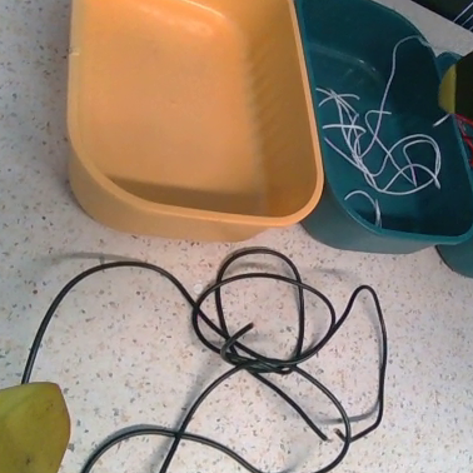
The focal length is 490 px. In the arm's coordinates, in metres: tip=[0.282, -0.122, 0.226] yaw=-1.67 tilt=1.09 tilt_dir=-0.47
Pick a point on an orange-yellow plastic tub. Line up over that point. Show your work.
Orange-yellow plastic tub: at (194, 139)
Spot straight below the gripper: (75, 461)
Offset right in the picture ≈ 0.035 m
Offset up in the picture ≈ 0.222 m
Picture right, in the arm's axes = (cos(yaw), sin(yaw)) = (cos(-1.67), sin(-1.67)) = (-0.099, -0.995)
Picture up, in the arm's axes = (-sin(yaw), cos(yaw)) = (0.995, -0.099)
Move = offset right * picture right + offset up * picture up = 0.035 * (-0.099, -0.995) + 0.222 * (0.995, -0.099) = (0.217, -0.057) m
Target = tip + move = (0.282, -0.122) + (0.217, -0.057) = (0.499, -0.179) m
Length of the move = sqrt(0.217^2 + (-0.057)^2) = 0.224 m
Lined up to begin with (within 0.02 m)? 0.224 >= 0.02, so no
